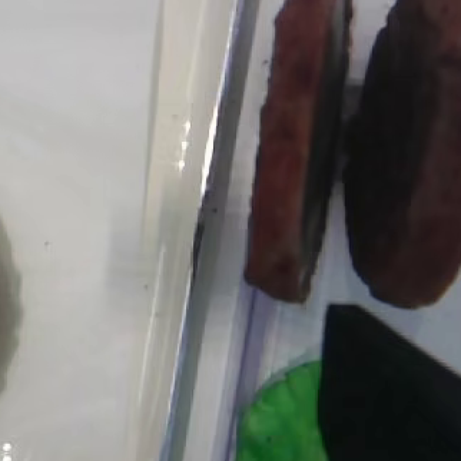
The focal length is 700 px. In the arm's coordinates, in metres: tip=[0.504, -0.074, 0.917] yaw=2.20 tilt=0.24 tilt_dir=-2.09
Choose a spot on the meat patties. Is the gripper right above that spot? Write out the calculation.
Meat patties: at (375, 143)
Spot straight below the gripper: (172, 220)
Error right in the image ≈ 0.061 m
Error up in the image ≈ 0.031 m
Image right, in the arm's axes = (cos(yaw), sin(yaw)) = (cos(2.20), sin(2.20)) = (-0.589, 0.808)
Image up, in the arm's axes = (-sin(yaw), cos(yaw)) = (-0.808, -0.589)
Move = error right × image right + error up × image up = 0.061 × (-0.589, 0.808) + 0.031 × (-0.808, -0.589) = (-0.061, 0.031) m
Goal = tip + move = (0.504, -0.074) + (-0.061, 0.031) = (0.443, -0.043) m
Distance to move = √((-0.061)² + 0.031²) = 0.068 m
Lined up (within 0.02 m)? 0.068 ≥ 0.02, so no
